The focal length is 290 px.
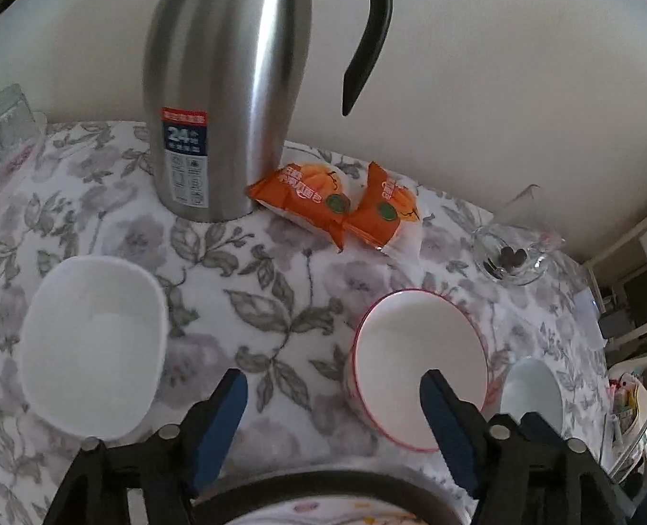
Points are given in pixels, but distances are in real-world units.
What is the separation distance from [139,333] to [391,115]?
36.0 centimetres

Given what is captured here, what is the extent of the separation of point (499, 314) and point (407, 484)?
0.240 metres

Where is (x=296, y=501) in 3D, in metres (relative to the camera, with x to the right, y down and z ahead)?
(-0.016, 0.124, 0.115)

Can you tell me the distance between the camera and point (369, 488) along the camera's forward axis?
125 mm

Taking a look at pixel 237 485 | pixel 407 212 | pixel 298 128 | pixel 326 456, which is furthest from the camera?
pixel 298 128

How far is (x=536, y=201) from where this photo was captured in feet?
0.852

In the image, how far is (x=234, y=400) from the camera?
0.093 m

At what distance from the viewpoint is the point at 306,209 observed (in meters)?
0.249

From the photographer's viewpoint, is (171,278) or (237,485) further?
(171,278)

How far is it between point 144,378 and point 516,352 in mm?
374

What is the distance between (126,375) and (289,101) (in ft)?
0.779

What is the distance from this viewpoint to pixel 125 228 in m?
0.225

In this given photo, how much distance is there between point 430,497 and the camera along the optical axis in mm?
126

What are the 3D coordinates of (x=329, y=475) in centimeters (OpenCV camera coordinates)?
(0.2, 11.0, 12.3)

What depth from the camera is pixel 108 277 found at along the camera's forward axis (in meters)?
0.156

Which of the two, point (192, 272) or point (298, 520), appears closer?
point (298, 520)

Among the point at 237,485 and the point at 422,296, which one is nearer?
the point at 237,485

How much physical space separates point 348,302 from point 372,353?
48 mm

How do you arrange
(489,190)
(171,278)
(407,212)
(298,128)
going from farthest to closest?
(489,190) > (298,128) > (407,212) > (171,278)

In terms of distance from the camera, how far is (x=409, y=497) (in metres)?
0.125

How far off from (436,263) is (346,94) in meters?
0.204

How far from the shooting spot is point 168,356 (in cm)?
18.6

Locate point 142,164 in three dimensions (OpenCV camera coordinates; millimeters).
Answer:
(-199, -115, 267)
